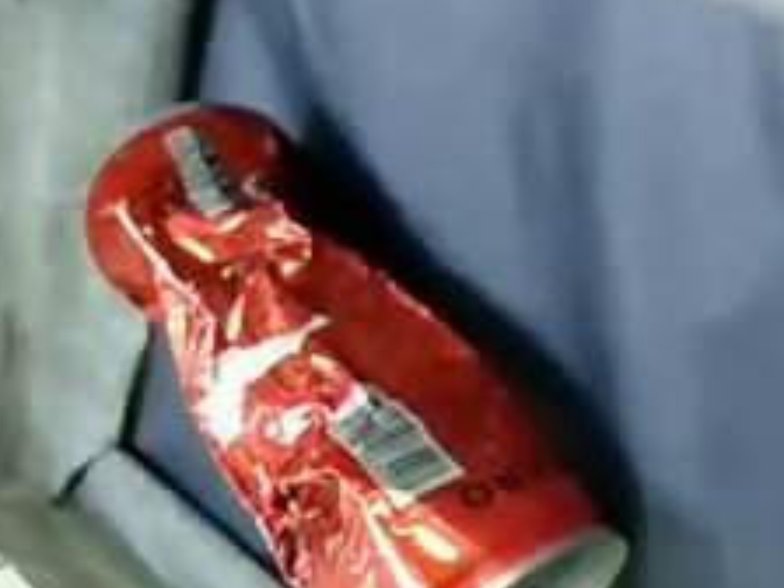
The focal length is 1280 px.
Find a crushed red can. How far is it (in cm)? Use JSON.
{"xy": [393, 470], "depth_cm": 21.7}
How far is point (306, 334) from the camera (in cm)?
23.2
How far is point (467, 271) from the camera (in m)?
0.246
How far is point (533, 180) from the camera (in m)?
0.227
